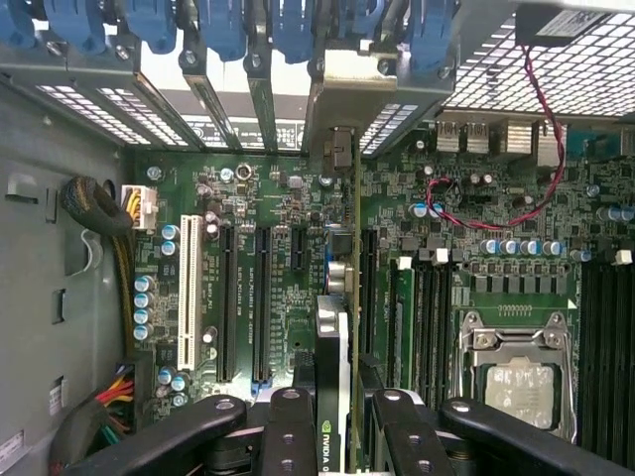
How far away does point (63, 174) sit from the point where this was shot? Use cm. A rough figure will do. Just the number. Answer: 17
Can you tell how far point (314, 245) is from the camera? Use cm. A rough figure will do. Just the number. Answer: 23
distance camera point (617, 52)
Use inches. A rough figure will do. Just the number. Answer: 5
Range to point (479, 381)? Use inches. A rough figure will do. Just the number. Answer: 9
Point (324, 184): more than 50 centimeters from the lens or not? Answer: no
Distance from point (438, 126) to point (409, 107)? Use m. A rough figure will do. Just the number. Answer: 0.09
